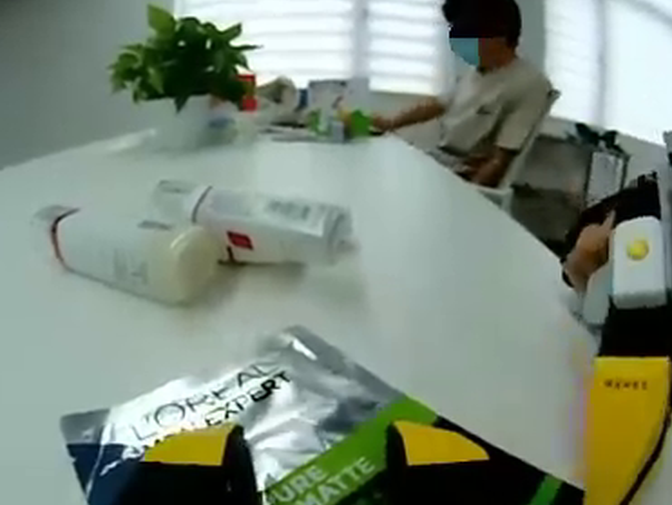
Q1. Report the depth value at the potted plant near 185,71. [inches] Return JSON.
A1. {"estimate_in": 30.1}

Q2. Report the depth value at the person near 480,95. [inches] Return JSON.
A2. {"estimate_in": 40.3}

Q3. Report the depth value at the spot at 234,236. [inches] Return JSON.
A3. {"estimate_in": 8.2}

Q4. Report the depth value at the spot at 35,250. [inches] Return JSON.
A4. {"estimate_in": 10.2}

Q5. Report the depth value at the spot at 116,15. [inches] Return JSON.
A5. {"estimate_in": 72.7}

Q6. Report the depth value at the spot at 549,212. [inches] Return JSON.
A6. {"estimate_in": 87.4}

